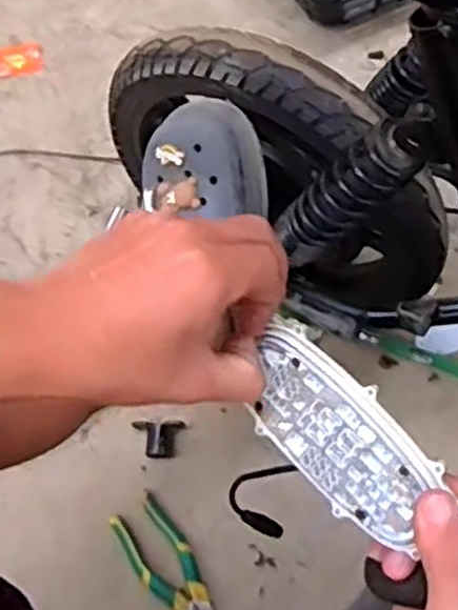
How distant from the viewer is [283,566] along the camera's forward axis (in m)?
0.879

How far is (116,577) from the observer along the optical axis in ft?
2.850

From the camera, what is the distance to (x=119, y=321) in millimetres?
313

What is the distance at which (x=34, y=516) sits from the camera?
2.988 ft

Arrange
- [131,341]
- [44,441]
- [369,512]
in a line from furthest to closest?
[44,441], [369,512], [131,341]

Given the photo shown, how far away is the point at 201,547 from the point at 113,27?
0.764 metres

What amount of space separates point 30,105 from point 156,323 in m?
0.913

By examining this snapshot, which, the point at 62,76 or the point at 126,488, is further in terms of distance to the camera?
the point at 62,76

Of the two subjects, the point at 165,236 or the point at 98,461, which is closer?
the point at 165,236

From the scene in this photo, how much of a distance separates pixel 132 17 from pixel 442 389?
72.4 centimetres

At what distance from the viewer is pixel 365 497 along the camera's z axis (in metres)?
0.362

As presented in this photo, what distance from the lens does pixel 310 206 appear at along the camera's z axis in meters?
0.608

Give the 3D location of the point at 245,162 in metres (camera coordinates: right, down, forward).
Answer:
(0.015, -0.126, 0.671)

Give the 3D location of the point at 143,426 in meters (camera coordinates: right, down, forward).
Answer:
(-0.101, 0.143, 0.923)

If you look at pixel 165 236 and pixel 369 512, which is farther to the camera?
pixel 369 512

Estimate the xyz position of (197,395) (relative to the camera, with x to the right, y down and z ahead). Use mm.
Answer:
(-14, 39, 340)

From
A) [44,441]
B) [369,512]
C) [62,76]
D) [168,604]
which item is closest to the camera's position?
[369,512]

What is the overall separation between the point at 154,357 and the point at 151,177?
39.7cm

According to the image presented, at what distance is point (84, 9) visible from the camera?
46.53 inches

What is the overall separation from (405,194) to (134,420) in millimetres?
431

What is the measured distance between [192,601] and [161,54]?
1.874 ft

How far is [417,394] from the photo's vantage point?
3.087ft

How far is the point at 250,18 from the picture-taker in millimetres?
1148
